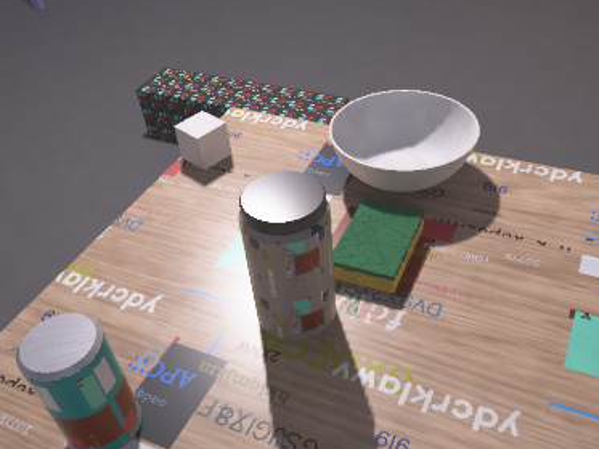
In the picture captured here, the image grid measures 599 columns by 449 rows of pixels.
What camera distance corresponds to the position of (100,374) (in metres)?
0.464

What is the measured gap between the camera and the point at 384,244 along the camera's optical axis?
65.7 cm

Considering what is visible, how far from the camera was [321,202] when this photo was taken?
1.697ft

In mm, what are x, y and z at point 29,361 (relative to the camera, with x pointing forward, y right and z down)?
(449, -202, 103)

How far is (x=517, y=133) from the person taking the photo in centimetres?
218.3

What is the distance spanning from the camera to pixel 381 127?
32.96 inches

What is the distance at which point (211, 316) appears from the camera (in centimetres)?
63.2

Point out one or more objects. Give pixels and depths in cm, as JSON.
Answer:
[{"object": "block", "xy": [203, 140], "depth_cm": 81.5}, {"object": "can", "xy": [81, 382], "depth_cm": 45.2}, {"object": "bowl", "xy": [403, 138], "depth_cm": 83.6}, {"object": "sponge", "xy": [378, 244], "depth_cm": 65.8}]

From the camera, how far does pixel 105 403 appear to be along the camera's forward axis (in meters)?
0.479

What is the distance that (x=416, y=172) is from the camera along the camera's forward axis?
69.1 centimetres
